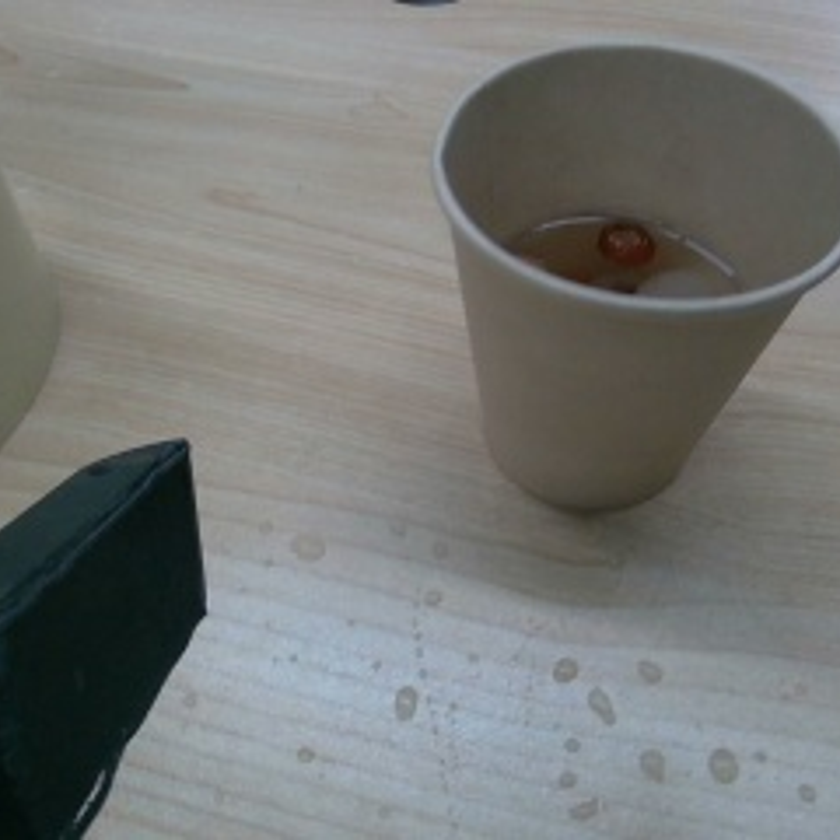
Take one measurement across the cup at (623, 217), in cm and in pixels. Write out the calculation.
Actual size ≈ 8.5 cm
Edges: (481, 399), (742, 65)
Size in pixels = √((742 − 481)² + (399 − 65)²) = 424 px
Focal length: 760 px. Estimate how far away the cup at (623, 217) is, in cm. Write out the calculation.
Depth = focal length × actual size / size in pixels = 760 × 8.5 / 424 = 15.2 cm
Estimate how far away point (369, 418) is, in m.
0.199
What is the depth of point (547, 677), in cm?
16.2
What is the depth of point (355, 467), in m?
0.191
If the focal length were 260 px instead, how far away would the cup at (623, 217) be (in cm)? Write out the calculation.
Depth = focal length × actual size / size in pixels = 260 × 8.5 / 424 = 5.2 cm
